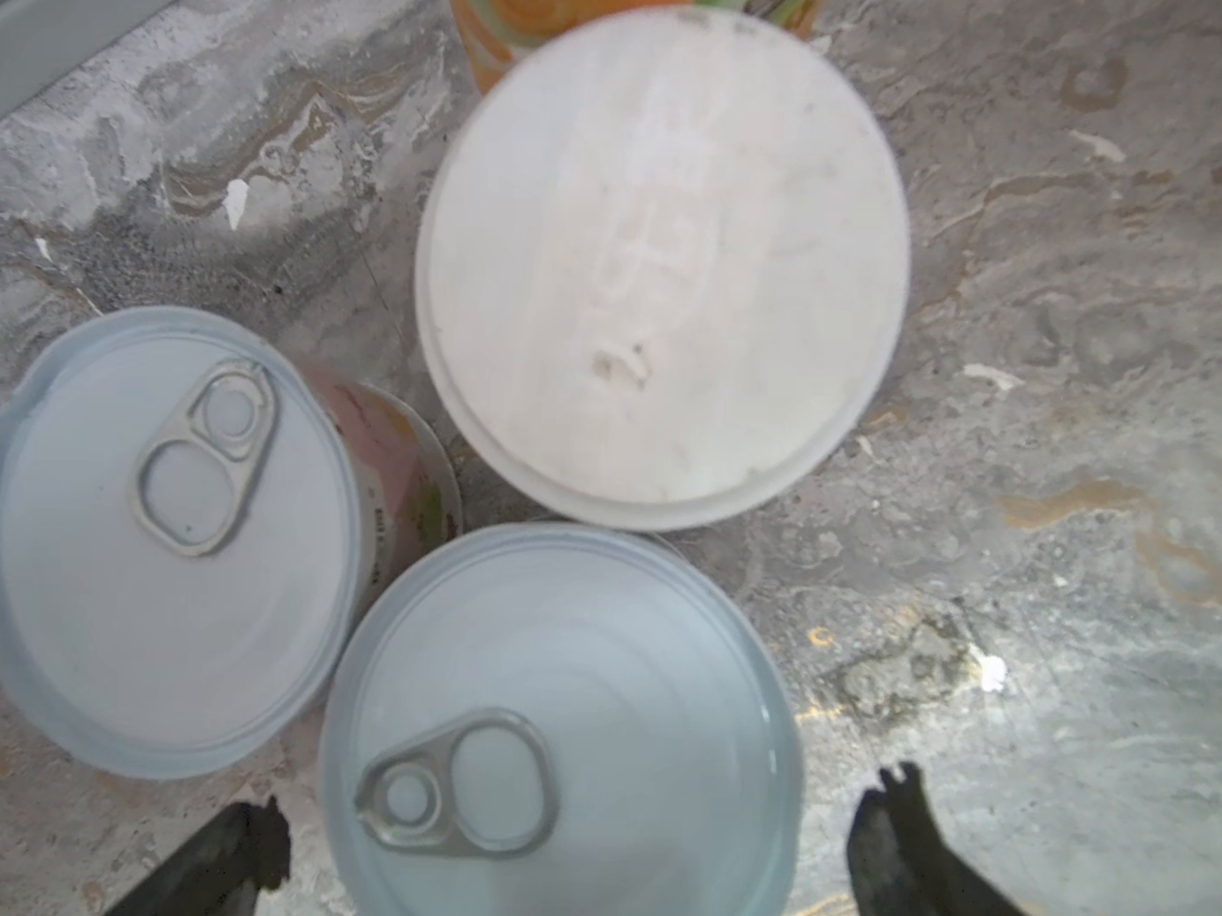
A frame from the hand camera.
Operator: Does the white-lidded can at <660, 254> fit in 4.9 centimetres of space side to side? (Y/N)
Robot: N
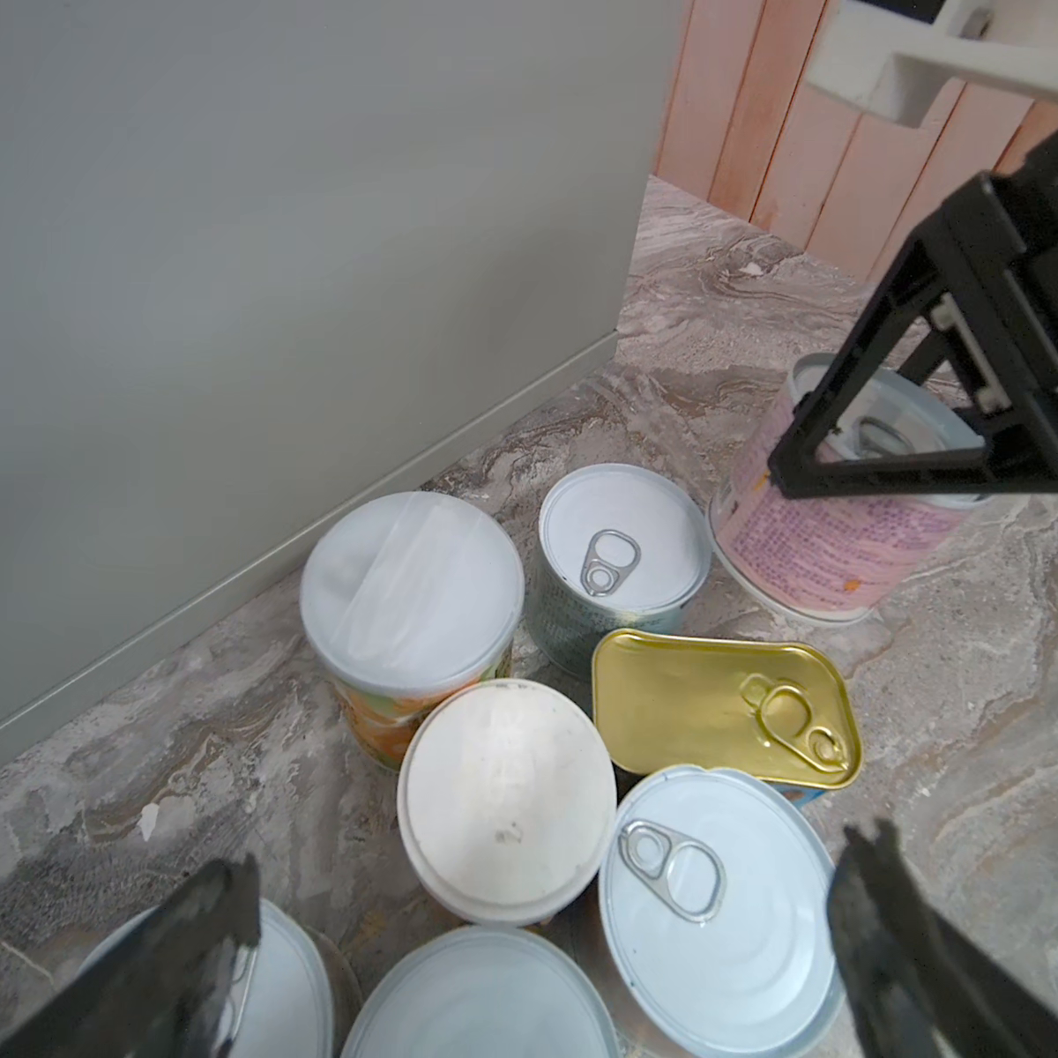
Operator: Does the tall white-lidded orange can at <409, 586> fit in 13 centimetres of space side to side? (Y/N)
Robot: Y
